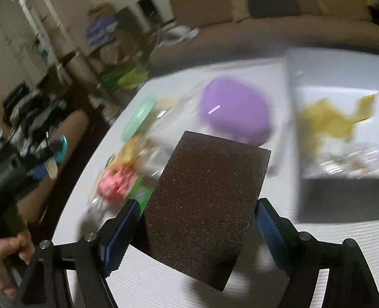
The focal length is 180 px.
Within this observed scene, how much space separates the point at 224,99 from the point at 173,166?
0.174 meters

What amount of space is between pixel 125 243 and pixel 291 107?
1.215 feet

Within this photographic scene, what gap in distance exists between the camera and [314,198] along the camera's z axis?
13.6 centimetres

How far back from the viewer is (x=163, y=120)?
34.0 centimetres

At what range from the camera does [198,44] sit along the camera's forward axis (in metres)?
0.905

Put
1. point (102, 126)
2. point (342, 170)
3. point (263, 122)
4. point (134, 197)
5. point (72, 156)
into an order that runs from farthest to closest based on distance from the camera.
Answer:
1. point (102, 126)
2. point (72, 156)
3. point (134, 197)
4. point (263, 122)
5. point (342, 170)

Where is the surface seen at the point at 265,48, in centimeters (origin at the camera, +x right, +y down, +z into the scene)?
(40.4, -57.3, 78.0)

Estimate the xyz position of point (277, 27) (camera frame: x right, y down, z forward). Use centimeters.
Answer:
(48.2, -70.4, 71.9)

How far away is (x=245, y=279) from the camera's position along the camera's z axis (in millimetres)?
174

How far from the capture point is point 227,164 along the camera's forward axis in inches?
4.73

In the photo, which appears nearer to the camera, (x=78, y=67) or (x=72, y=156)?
(x=72, y=156)

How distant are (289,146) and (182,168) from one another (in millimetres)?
226

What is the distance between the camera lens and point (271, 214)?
0.293 ft

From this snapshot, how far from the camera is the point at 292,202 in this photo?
21.3 centimetres

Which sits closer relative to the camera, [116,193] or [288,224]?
[288,224]

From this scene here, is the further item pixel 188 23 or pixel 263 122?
pixel 188 23

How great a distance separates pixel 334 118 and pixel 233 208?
0.226 meters

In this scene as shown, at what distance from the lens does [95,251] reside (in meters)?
0.066

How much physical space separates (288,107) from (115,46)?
1702mm

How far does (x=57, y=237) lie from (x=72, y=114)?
75.5 centimetres

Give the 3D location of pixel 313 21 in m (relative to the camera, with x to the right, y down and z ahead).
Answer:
(0.751, -0.817, 0.665)

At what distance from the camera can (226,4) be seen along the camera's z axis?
1001mm

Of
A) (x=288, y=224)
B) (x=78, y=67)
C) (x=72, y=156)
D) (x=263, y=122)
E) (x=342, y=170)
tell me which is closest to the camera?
(x=288, y=224)
